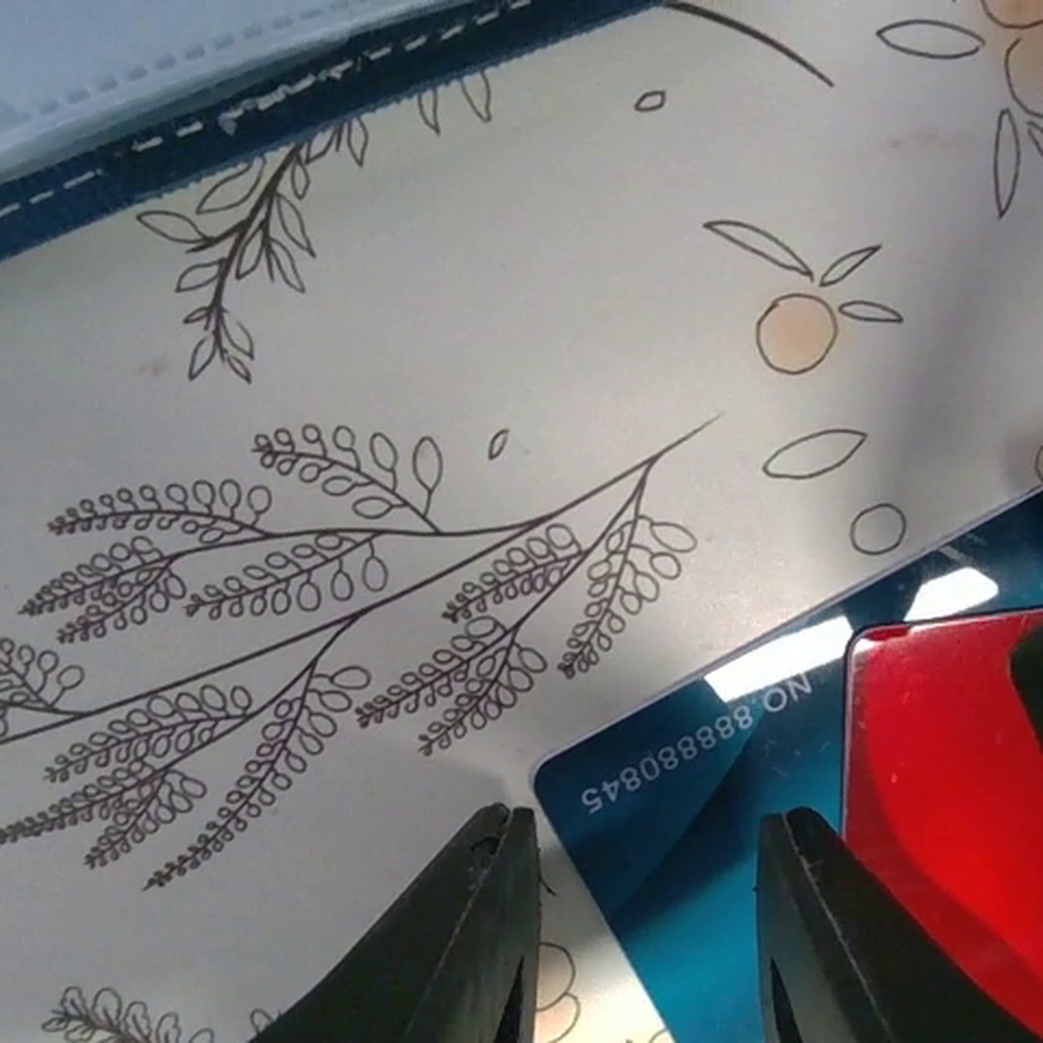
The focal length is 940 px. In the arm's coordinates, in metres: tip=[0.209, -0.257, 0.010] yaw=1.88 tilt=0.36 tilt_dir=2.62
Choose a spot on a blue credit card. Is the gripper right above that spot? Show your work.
Blue credit card: at (659, 794)
Going straight down, the gripper lands at: (639, 833)
Offset right in the image ≈ 0.002 m
Offset up in the image ≈ 0.004 m
Image right, in the arm's axes = (cos(yaw), sin(yaw)) = (cos(1.88), sin(1.88)) = (-0.304, 0.953)
Image up, in the arm's axes = (-sin(yaw), cos(yaw)) = (-0.953, -0.304)
Move = offset right × image right + offset up × image up = 0.002 × (-0.304, 0.953) + 0.004 × (-0.953, -0.304) = (-0.004, 0.001) m
Goal = tip + move = (0.209, -0.257) + (-0.004, 0.001) = (0.205, -0.256) m
Length of the move = √((-0.004)² + 0.001²) = 0.004 m
Lined up (within 0.02 m)? 0.004 < 0.02, so yes
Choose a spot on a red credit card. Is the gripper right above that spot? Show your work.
Red credit card: at (978, 835)
Going straight down, the gripper lands at: (639, 833)
Offset right in the image ≈ 0.041 m
Offset up in the image ≈ -0.007 m
Image right, in the arm's axes = (cos(yaw), sin(yaw)) = (cos(1.88), sin(1.88)) = (-0.304, 0.953)
Image up, in the arm's axes = (-sin(yaw), cos(yaw)) = (-0.953, -0.304)
Move = offset right × image right + offset up × image up = 0.041 × (-0.304, 0.953) + (-0.007) × (-0.953, -0.304) = (-0.006, 0.041) m
Goal = tip + move = (0.209, -0.257) + (-0.006, 0.041) = (0.203, -0.216) m
Length of the move = √((-0.006)² + 0.041²) = 0.041 m
Lined up (within 0.02 m)? 0.041 ≥ 0.02, so no
